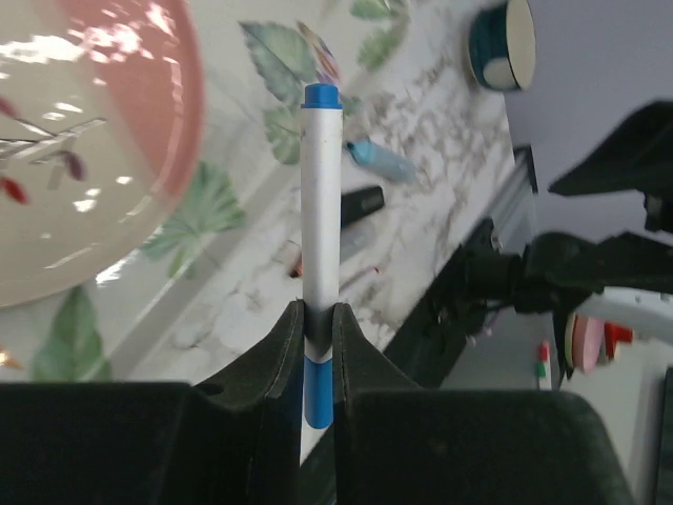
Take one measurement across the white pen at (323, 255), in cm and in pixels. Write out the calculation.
Actual size ≈ 1.2 cm
Edges: (301, 255), (338, 256)
Size in the image = √((338 − 301)² + (256 − 255)²) = 37 px
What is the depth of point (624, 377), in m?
2.322
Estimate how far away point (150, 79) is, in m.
0.210
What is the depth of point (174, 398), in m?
0.034
